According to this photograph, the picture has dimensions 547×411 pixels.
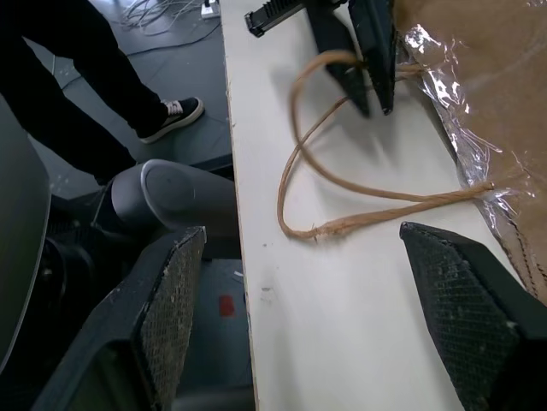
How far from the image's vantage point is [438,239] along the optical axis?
0.272 ft

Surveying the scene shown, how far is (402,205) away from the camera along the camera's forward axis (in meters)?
0.18

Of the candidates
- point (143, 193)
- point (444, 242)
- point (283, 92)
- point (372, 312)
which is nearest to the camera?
point (444, 242)

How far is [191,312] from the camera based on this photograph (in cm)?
8.8

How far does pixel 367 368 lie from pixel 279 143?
13.3 centimetres

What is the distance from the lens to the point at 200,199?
381mm

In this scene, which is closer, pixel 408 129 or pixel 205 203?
pixel 408 129

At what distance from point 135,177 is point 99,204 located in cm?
5.4

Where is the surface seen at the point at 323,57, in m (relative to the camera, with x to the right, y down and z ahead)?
(0.031, -0.079, 0.183)

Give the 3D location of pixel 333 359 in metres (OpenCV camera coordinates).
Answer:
(0.030, 0.070, 0.150)

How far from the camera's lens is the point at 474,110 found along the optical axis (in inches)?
7.15

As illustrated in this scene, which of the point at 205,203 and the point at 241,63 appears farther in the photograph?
the point at 205,203

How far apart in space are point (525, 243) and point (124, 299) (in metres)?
0.17

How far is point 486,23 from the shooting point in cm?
18.2

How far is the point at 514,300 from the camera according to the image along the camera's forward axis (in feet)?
0.20

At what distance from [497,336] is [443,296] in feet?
0.06

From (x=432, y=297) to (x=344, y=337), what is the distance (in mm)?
79

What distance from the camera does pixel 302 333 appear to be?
0.517ft

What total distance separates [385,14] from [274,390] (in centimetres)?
18.1

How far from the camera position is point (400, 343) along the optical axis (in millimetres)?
148

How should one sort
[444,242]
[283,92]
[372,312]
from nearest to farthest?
[444,242]
[372,312]
[283,92]

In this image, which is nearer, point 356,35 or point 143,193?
point 356,35

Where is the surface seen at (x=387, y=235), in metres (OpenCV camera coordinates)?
(0.062, 0.016, 0.172)
